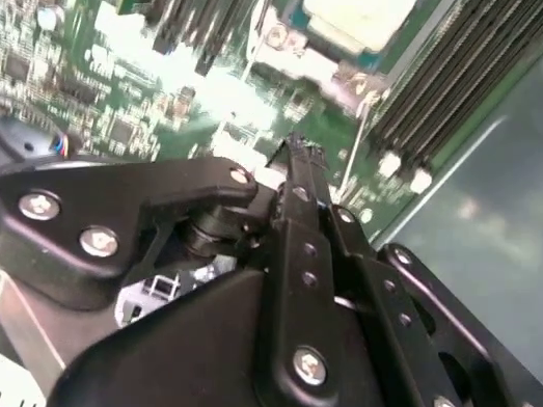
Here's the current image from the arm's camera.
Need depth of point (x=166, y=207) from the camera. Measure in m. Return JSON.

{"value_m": 0.091}

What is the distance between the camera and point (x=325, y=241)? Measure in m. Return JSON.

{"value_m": 0.102}

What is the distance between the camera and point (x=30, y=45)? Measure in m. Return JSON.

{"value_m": 0.198}

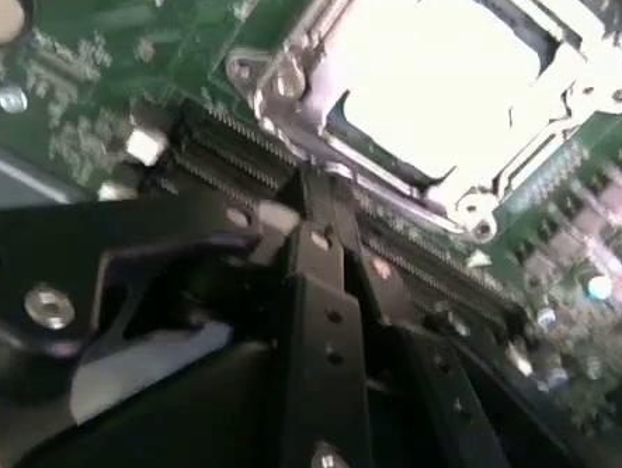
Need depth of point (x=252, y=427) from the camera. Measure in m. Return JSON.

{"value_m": 0.072}

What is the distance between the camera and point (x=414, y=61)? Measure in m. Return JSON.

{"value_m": 0.150}

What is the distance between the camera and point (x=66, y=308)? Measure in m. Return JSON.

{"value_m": 0.070}

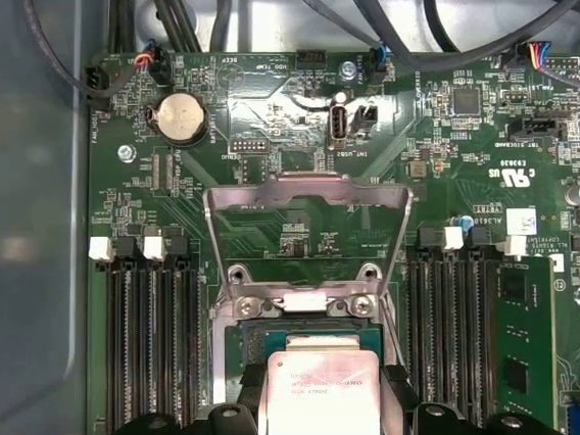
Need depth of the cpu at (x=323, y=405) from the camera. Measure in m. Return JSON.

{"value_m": 0.151}

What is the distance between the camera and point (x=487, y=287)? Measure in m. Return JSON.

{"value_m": 0.164}

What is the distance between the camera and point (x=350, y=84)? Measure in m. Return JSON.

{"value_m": 0.176}

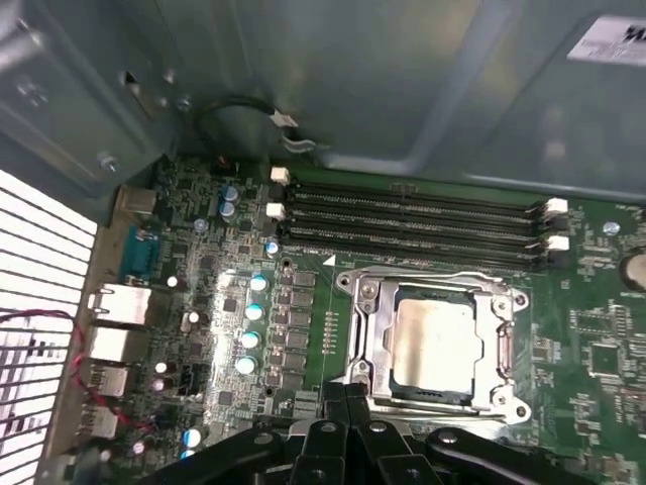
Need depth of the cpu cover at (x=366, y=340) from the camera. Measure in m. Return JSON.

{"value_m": 0.202}

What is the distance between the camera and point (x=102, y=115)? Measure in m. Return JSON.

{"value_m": 0.139}

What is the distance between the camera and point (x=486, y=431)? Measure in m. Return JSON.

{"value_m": 0.195}

